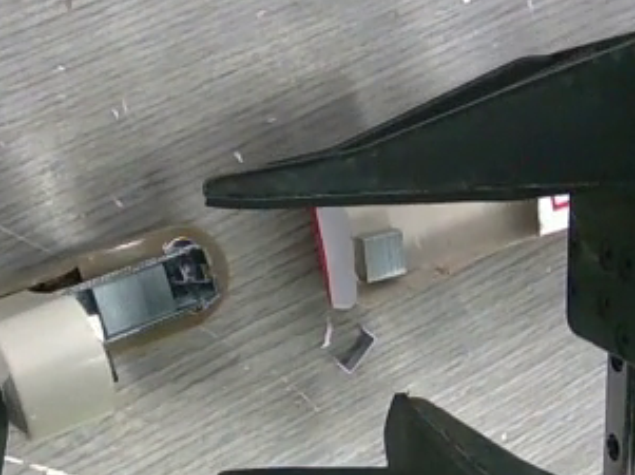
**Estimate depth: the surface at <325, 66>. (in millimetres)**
229 millimetres

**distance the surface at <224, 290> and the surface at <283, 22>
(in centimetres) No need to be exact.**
7 centimetres

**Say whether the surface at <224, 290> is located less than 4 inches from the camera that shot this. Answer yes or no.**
no

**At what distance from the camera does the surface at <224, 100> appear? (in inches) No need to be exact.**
9 inches

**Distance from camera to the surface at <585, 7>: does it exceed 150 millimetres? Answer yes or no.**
yes

